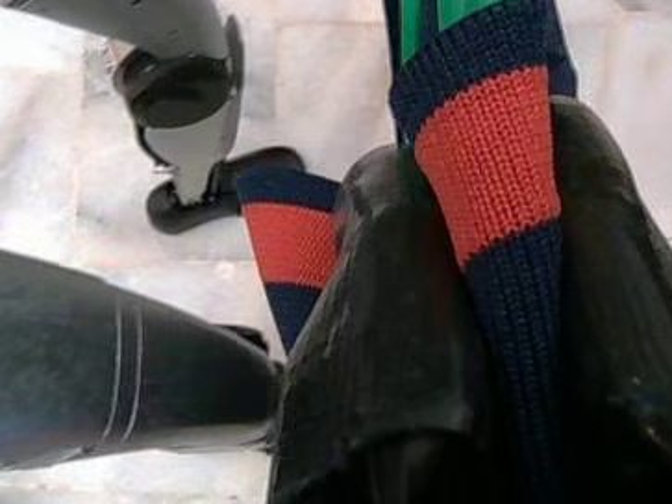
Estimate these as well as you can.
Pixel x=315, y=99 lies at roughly 92 cm from the camera.
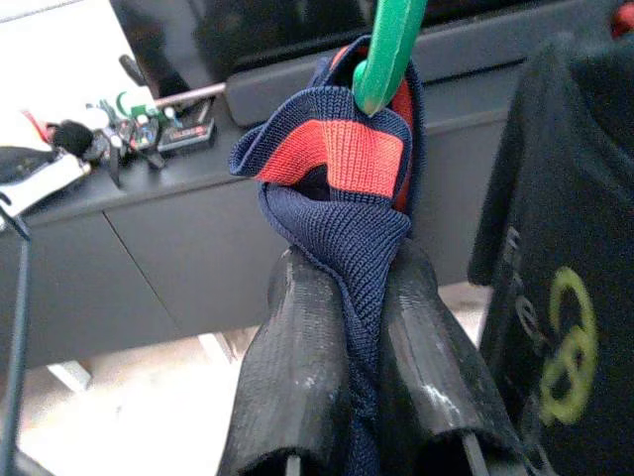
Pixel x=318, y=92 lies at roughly 7 cm from the camera.
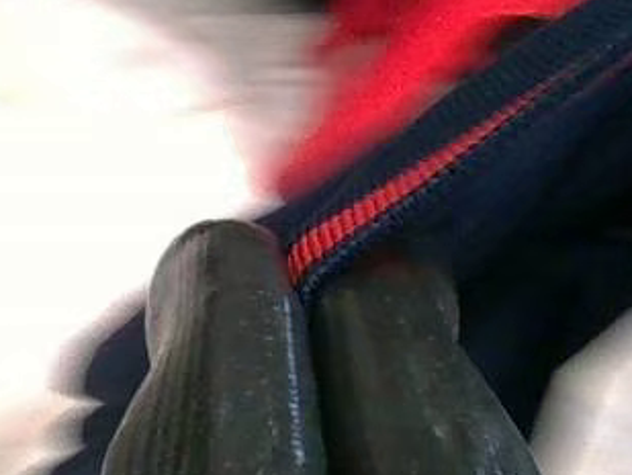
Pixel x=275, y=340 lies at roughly 7 cm from the camera.
